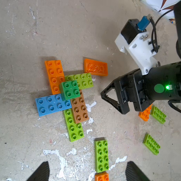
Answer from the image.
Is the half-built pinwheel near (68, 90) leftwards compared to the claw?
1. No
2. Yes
2
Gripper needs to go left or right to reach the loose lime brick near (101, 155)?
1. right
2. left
1
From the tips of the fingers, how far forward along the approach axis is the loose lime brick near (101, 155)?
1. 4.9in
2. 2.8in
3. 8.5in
1
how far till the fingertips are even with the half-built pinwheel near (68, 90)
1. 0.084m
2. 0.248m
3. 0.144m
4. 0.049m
3
